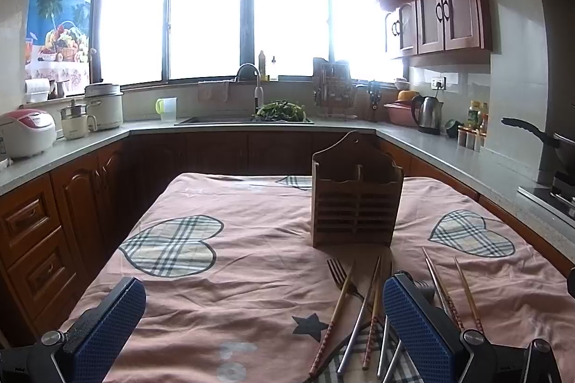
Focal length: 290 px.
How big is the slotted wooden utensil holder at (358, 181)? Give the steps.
True span ~ 18.9 cm
Edge pixels: (357, 132), (357, 243)
Span in pixels = 243 - 132 = 111 px
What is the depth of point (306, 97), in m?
1.961
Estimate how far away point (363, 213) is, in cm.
45.1
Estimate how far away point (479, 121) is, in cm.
114.5
